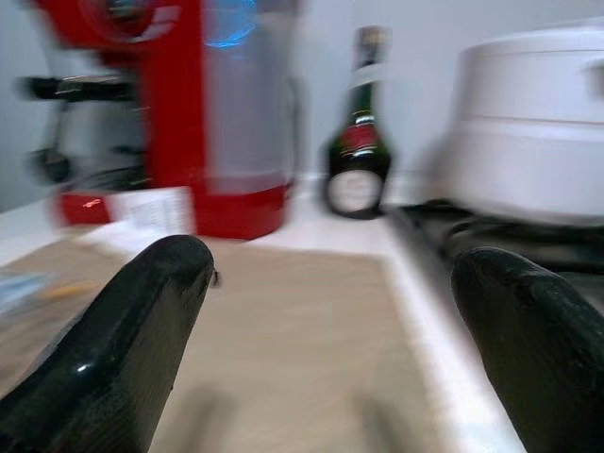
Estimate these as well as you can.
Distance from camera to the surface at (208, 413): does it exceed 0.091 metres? Yes
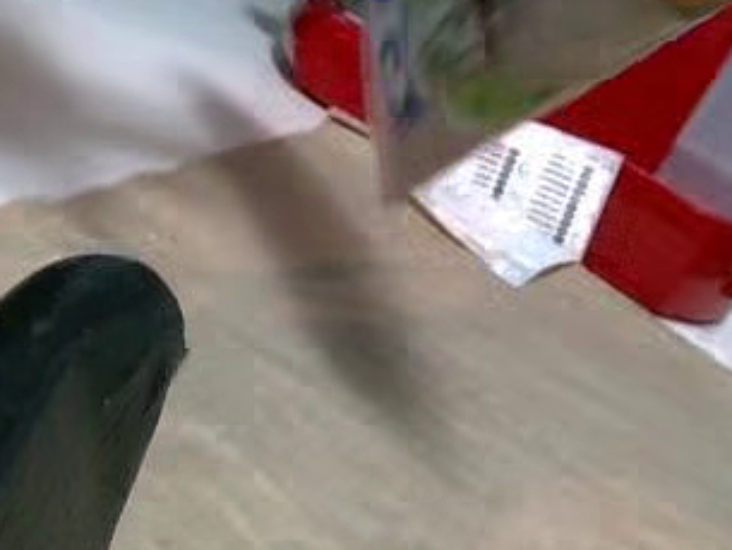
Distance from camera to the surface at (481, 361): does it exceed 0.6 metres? No
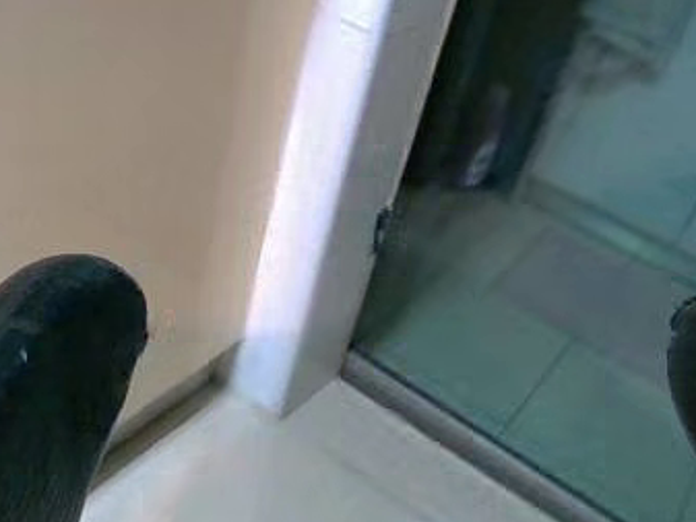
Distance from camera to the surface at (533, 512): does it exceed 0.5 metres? Yes
